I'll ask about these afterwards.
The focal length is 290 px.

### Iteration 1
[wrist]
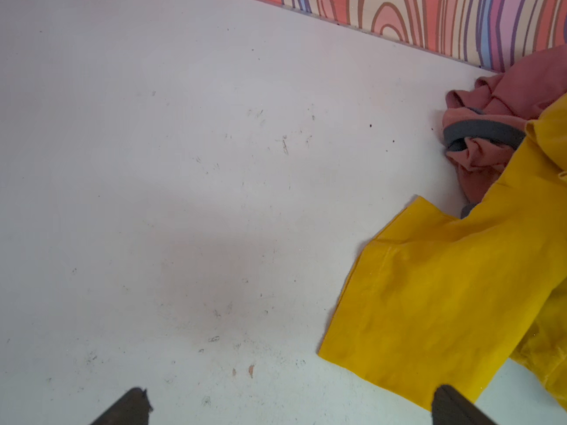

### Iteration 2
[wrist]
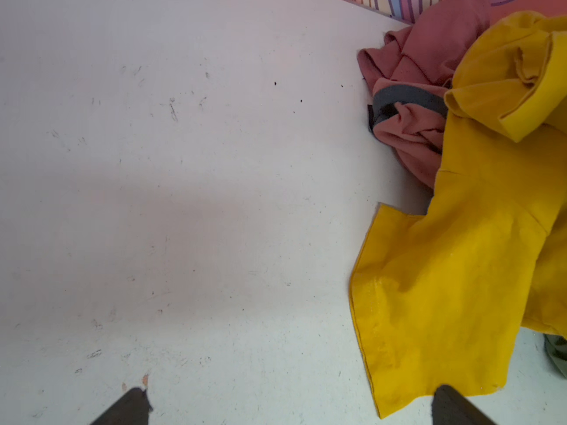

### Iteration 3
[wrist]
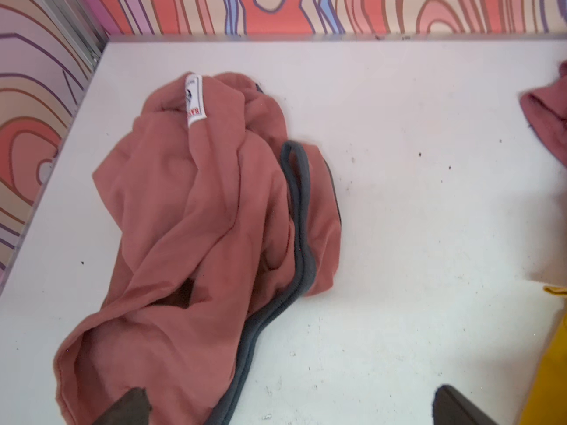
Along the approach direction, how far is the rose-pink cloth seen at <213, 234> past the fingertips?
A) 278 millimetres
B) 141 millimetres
B
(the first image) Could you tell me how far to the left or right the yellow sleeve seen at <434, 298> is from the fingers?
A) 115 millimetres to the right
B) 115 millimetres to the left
A
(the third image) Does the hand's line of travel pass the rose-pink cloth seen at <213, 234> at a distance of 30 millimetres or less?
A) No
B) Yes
A
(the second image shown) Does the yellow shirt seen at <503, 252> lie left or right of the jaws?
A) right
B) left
A
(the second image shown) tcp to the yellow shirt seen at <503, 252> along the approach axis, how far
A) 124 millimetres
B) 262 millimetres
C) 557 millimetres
A
